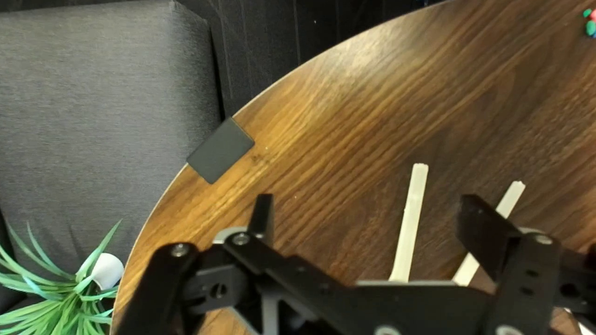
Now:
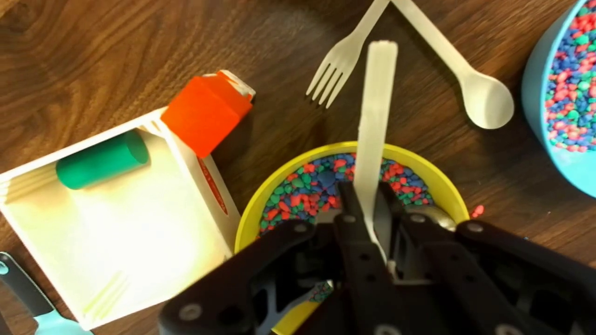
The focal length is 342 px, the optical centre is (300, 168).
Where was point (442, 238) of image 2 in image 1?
on the gripper
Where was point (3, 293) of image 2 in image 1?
out of view
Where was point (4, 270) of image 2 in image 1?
out of view
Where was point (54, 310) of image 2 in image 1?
out of view
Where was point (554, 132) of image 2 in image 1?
out of view
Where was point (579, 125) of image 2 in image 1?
out of view
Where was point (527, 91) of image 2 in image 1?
out of view
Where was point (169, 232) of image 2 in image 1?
out of view
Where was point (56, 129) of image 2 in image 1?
out of view
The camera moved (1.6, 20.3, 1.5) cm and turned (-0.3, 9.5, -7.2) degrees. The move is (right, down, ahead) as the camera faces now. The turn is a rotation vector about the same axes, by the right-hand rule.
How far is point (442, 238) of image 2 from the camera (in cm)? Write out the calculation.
Match in image 1: it moves with the camera, so can't triangulate
Depth ≈ 11.3 cm
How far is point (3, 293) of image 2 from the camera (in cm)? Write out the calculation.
Match in image 1: out of view, so can't triangulate
Depth ≈ 31.8 cm
